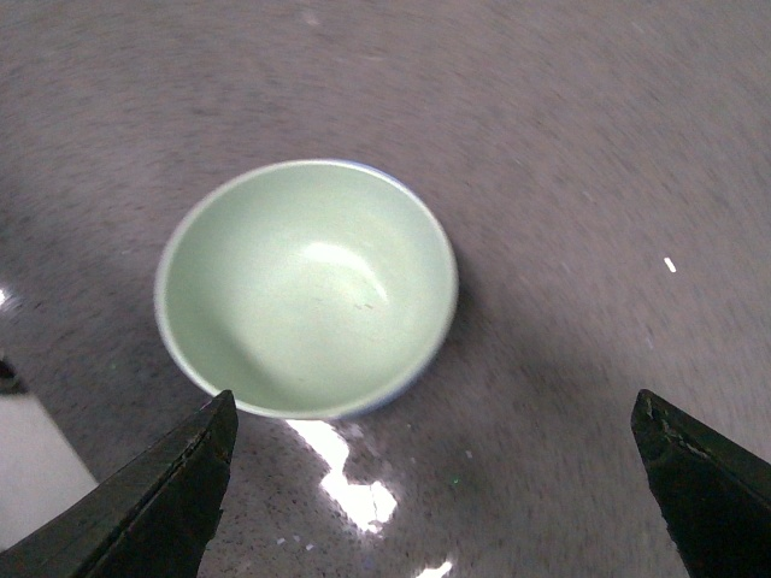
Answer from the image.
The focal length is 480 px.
For alignment with the green bowl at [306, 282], the direction of travel is left.
The forward distance from the fingertips along the approach axis to the green bowl is 16.4 cm.
